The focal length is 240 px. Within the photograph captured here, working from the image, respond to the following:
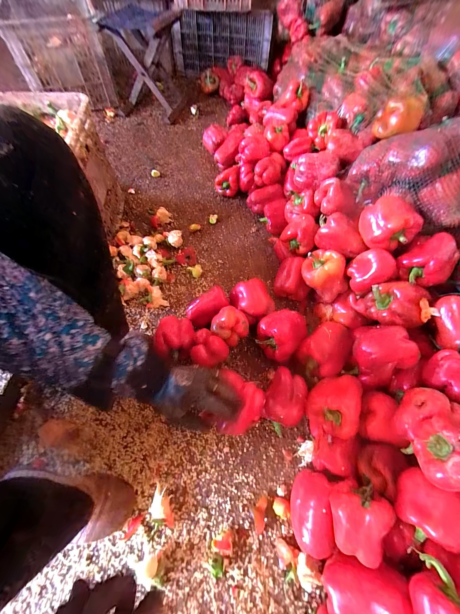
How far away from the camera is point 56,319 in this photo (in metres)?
0.342

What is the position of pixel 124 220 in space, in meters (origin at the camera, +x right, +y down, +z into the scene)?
(-0.358, -0.292, 0.810)

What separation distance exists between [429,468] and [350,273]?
37.4cm

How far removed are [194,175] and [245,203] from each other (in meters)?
0.277

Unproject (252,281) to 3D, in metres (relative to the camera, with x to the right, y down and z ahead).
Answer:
(0.055, -0.063, 0.594)

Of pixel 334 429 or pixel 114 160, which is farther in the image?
pixel 114 160

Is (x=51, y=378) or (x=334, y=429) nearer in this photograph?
(x=51, y=378)

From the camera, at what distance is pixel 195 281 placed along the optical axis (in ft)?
2.289

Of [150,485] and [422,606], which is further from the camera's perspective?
[150,485]

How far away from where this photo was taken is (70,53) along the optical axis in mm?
1102

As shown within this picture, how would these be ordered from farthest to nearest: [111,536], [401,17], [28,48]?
[28,48]
[401,17]
[111,536]

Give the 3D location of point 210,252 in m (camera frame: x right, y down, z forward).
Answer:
(-0.060, -0.170, 0.749)

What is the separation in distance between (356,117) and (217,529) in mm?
1083

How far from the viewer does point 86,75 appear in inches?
45.26

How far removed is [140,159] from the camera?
101.8 centimetres

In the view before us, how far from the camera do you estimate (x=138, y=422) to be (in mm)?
513

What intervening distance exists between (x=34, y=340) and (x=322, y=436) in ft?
1.766

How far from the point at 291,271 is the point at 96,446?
0.603 m

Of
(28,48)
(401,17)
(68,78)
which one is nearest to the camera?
(401,17)

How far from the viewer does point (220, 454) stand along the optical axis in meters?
0.490

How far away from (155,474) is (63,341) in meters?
0.321

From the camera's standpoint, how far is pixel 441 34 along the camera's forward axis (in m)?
0.739

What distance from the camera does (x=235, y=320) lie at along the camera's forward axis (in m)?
0.534
